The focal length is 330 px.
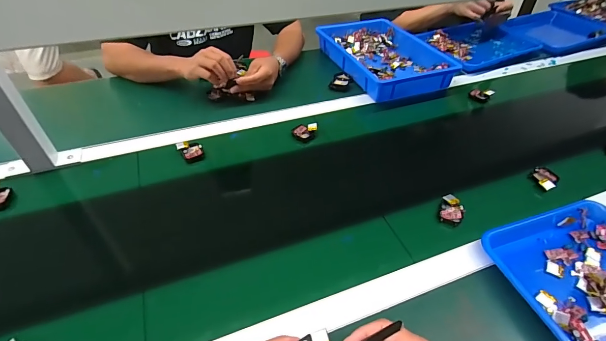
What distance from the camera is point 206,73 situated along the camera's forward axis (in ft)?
2.315

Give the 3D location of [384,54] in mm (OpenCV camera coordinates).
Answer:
(237, -336, 946)

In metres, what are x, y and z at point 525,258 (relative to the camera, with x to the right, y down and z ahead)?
(0.319, 0.126, 0.466)

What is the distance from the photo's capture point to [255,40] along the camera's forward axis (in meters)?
1.056

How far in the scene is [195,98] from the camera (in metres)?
0.793

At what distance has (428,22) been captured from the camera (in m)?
1.083

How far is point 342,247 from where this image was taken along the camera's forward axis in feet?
1.485

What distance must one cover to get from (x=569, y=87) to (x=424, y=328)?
5.961 feet

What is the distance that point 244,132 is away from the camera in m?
0.686

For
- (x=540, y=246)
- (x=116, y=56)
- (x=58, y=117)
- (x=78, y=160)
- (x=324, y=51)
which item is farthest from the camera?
(x=324, y=51)

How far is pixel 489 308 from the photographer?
1.399 feet

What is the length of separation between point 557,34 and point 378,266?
51.83 inches

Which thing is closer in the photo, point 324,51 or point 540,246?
point 540,246

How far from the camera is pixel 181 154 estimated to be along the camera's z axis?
2.085ft

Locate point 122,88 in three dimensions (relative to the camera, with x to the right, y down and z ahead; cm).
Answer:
(-43.3, -19.6, 79.7)

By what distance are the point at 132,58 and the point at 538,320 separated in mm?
899

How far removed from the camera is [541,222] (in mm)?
518

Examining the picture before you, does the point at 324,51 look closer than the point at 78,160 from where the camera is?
No

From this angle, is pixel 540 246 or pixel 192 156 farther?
pixel 192 156

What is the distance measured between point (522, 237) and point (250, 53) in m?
0.912

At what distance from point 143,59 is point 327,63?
47.0cm

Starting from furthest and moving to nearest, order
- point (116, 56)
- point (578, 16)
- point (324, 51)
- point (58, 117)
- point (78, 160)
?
point (578, 16), point (324, 51), point (116, 56), point (58, 117), point (78, 160)

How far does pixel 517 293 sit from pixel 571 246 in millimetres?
149
